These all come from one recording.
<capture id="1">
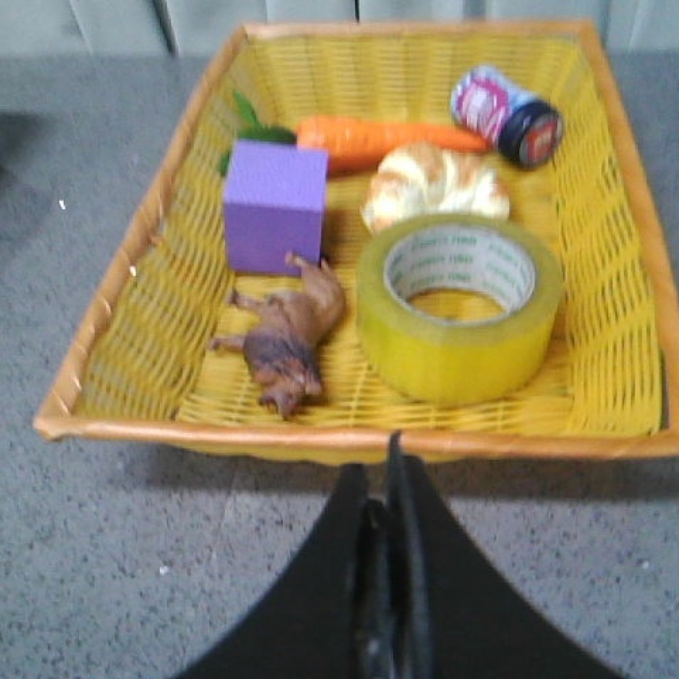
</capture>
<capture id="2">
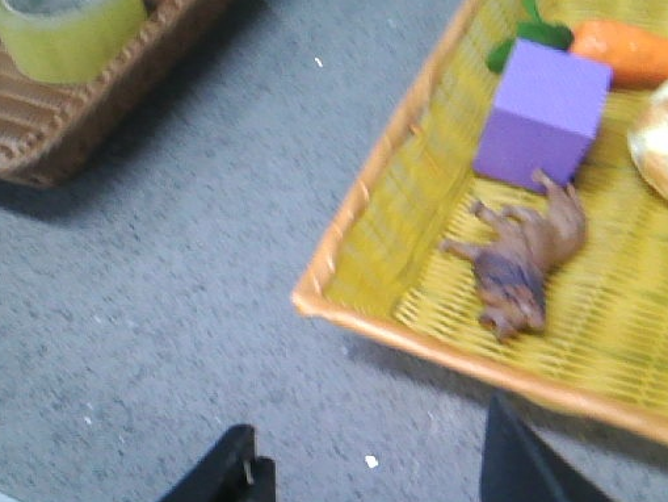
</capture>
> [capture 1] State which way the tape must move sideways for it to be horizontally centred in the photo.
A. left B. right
A. left
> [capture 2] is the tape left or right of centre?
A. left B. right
A. left
